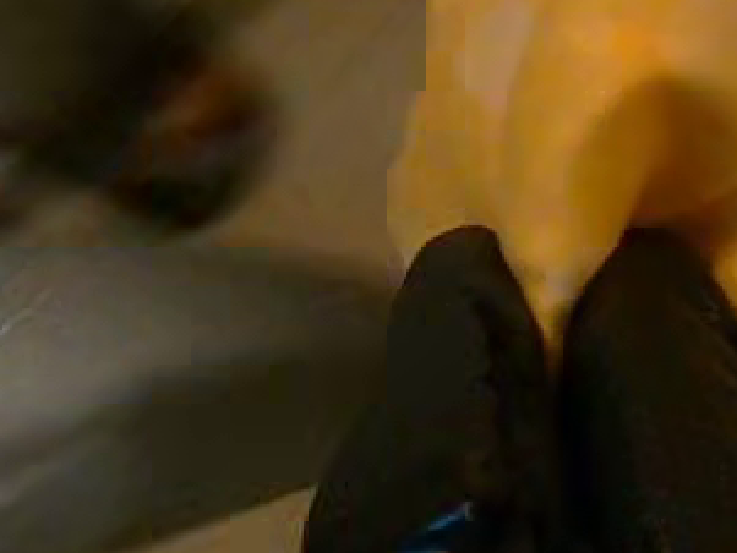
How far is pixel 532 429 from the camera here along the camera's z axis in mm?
69

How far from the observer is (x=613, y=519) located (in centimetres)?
6.3

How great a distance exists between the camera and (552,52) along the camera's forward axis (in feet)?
0.25

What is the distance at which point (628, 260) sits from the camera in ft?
0.25

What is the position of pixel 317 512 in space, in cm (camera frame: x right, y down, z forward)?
(-0.3, 1.6, 6.9)

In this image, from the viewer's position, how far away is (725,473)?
61 mm

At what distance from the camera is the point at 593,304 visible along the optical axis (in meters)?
0.07

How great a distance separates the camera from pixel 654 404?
0.216 ft

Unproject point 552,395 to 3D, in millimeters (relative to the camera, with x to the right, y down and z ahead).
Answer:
(14, 9, 74)

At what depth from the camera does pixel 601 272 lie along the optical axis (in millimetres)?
75

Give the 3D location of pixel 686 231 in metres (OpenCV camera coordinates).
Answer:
(0.027, -0.004, 0.081)

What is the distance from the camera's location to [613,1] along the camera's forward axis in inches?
2.82
